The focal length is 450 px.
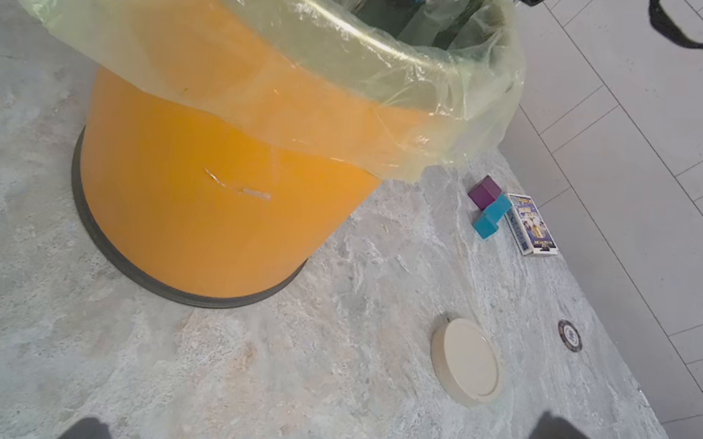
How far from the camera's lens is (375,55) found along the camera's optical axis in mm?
183

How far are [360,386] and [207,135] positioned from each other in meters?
0.272

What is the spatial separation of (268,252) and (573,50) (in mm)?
636

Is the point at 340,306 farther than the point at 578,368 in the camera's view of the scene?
No

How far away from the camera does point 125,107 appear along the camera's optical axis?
0.801 ft

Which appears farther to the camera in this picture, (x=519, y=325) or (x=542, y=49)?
(x=542, y=49)

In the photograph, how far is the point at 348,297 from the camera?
1.480 ft

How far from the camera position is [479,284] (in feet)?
1.870

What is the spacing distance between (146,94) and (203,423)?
222 mm

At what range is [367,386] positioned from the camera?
0.418 metres

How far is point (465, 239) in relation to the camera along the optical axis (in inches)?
23.51

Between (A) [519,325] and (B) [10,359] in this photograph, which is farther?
(A) [519,325]

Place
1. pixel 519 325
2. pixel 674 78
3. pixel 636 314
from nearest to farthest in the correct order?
pixel 519 325 < pixel 674 78 < pixel 636 314

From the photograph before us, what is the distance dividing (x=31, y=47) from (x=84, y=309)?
236 mm

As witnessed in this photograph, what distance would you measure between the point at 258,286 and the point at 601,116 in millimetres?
600

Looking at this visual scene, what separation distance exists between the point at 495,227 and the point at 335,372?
0.304m

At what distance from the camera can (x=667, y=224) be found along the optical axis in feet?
2.175

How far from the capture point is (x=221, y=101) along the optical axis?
7.92 inches

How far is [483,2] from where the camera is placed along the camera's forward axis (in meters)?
0.275

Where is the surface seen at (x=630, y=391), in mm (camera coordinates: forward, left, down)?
(647, -370, 210)

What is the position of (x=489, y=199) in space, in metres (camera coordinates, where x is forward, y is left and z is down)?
(0.636, -0.188, -0.028)

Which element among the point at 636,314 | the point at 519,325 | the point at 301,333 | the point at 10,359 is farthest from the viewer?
the point at 636,314

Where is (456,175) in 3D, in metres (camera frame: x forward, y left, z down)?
(0.656, -0.149, -0.061)
